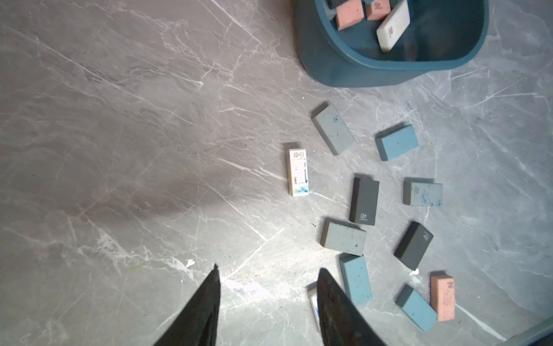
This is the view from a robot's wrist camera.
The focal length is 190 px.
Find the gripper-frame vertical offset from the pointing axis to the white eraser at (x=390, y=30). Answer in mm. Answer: It's 118 millimetres up in the gripper's frame.
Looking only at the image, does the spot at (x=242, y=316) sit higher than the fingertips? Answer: No.
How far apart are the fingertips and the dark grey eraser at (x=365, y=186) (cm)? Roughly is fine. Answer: 15 centimetres away.
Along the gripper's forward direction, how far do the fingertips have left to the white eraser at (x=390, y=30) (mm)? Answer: Looks like 179 millimetres.
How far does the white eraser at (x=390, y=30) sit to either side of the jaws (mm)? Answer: Something like 126 millimetres to the right.
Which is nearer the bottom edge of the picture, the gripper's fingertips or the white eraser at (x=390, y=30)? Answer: The gripper's fingertips are closer to the bottom edge than the white eraser at (x=390, y=30).
